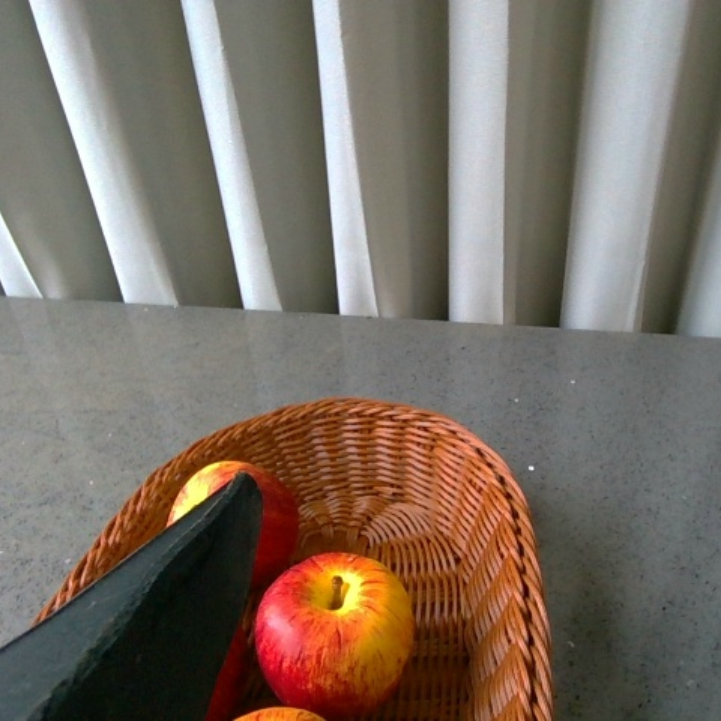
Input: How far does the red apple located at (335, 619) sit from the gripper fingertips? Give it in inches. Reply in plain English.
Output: Straight-line range from the fingertips to the red apple located at (335, 619): 7.5in.
